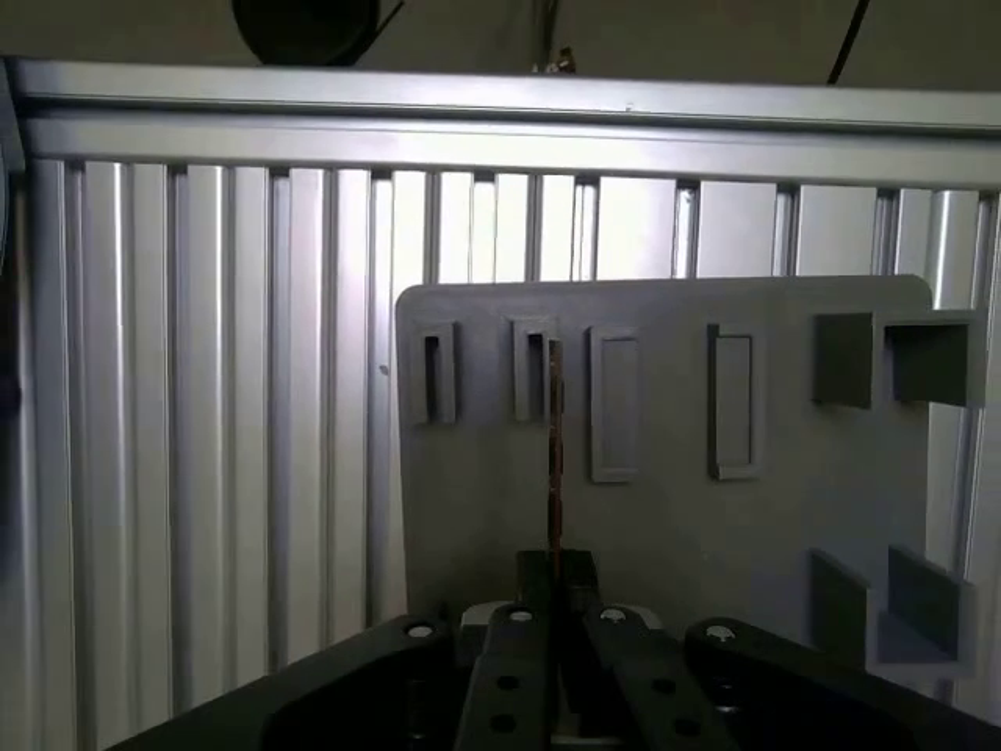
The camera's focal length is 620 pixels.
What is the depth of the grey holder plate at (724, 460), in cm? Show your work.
Real span ≈ 20.6 cm
Opposite edges: (402, 460), (925, 460)
Apparent span = 925 - 402 = 523 px
Distance from the camera = focal length · real span / apparent span = 620 · 20.6 / 523 = 24.4 cm
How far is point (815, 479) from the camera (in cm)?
24.1
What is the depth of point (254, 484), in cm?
24.7
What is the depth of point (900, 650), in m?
0.222
